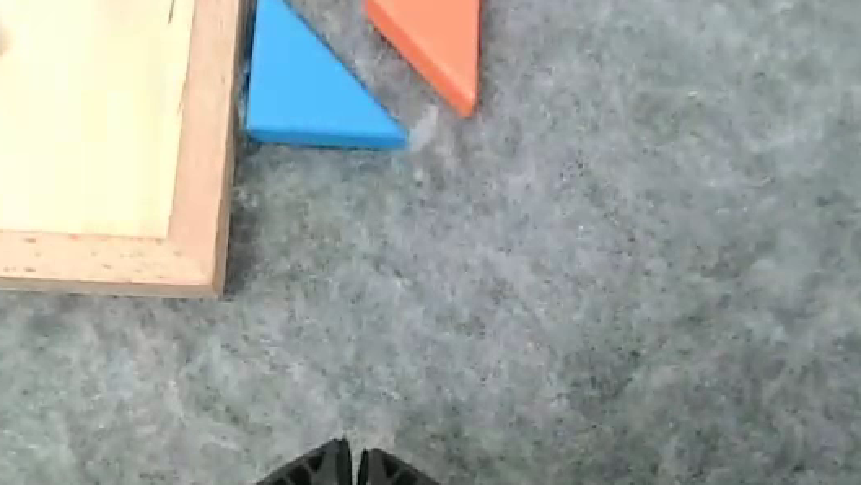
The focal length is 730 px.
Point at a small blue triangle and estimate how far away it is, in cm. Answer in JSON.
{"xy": [308, 101], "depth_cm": 15.4}
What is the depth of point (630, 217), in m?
0.16
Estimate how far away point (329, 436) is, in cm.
14.7
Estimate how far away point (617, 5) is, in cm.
17.3
